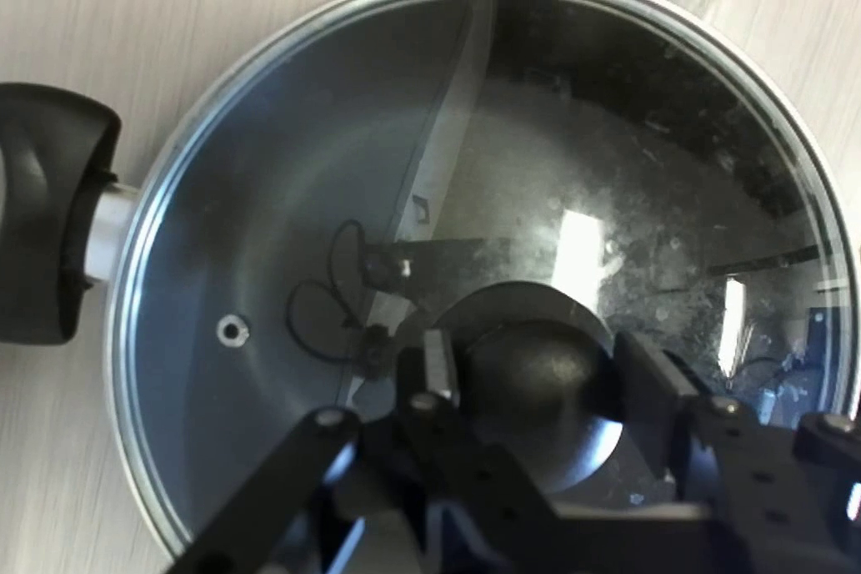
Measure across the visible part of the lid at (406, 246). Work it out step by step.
True size ≈ 23.3 cm
Opposite edges: (114, 307), (820, 162)
Size in pixels = √((820 − 114)² + (307 − 162)²) = 721 px
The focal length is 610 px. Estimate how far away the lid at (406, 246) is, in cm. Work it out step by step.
Depth = focal length × true size ÷ size in pixels = 610 × 23.3 ÷ 721 = 19.7 cm
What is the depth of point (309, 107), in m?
0.196
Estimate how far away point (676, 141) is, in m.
0.204
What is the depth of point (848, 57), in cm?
30.8
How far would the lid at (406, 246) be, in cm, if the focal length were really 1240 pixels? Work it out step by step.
Depth = focal length × true size ÷ size in pixels = 1240 × 23.3 ÷ 721 = 40.1 cm
